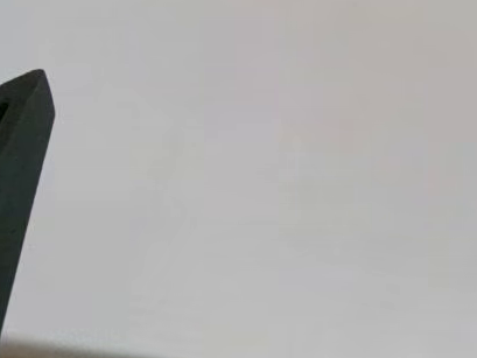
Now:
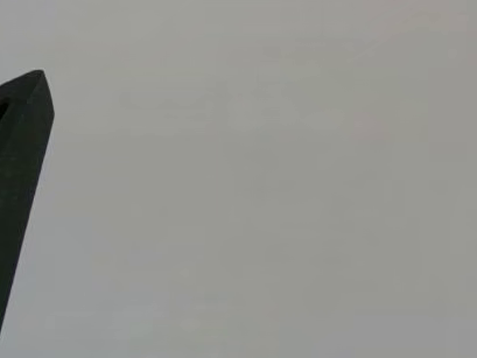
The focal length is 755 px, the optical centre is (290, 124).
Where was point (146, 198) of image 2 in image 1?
[217, 72]
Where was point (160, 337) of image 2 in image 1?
[224, 217]
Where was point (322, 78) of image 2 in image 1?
out of view
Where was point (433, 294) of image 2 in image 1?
out of view
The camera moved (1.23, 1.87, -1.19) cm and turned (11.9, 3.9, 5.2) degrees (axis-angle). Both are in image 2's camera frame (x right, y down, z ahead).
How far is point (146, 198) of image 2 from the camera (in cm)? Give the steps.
Match in image 1: (217, 72)
Lens distortion: small
Without the rotation = (217, 72) rotated by (-11.9, -3.9, -5.2) degrees = (166, 239)
Shift in y = 239 − 198 = 41 px
Pixels from centre = 239 − 124 = 115 px
Depth = (focal length × move down − pixels from centre × move ahead) / shift = (755 × 1.87 − 115 × (-1.19)) / 41 = (1411.85 − (-136.85)) / 41 = 1548.7 / 41 = 37.8 cm
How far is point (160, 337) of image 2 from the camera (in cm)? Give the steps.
Match in image 1: (224, 217)
Lens distortion: small
Without the rotation = (224, 217) rotated by (-11.9, -3.9, -5.2) degrees = (184, 393)
Shift in y = 393 − 337 = 56 px
Pixels from centre = 393 − 124 = 269 px
Depth = (focal length × move down − pixels from centre × move ahead) / shift = (755 × 1.87 − 269 × (-1.19)) / 56 = (1411.85 − (-320.11)) / 56 = 1731.96 / 56 = 30.9 cm
